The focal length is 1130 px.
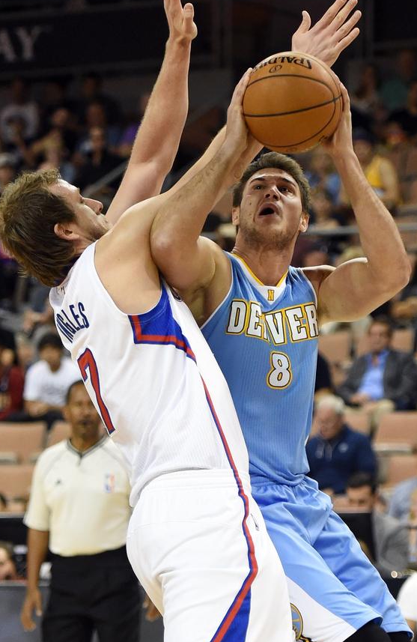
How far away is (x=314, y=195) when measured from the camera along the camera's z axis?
13.0 meters

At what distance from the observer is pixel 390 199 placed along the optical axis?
42.7 ft

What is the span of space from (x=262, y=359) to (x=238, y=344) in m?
0.10

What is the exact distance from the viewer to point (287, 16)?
16872 mm

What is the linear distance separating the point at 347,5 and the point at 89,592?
397cm

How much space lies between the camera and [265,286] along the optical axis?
427 cm

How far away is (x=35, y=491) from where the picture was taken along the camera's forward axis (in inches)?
284

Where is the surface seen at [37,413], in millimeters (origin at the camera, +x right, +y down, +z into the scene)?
(-1741, 935, 11451)

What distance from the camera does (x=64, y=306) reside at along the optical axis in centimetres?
389

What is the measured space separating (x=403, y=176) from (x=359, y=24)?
10.0 feet

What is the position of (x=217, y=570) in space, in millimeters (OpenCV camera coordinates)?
(27, 751, 3402)

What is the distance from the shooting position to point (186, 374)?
11.9 ft

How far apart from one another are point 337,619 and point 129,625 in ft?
10.5

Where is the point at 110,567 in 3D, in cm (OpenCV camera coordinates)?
(-59, 149, 683)

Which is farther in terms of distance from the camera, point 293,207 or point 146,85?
point 146,85

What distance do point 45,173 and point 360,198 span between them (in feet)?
3.69

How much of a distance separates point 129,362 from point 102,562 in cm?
348

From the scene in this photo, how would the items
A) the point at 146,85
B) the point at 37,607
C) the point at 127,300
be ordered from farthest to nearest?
the point at 146,85
the point at 37,607
the point at 127,300

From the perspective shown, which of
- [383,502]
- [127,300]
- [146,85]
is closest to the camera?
[127,300]

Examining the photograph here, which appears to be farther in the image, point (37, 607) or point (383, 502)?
point (383, 502)

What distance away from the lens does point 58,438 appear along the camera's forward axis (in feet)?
34.6

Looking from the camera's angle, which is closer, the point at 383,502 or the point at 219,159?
the point at 219,159

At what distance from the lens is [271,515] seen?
3.92m
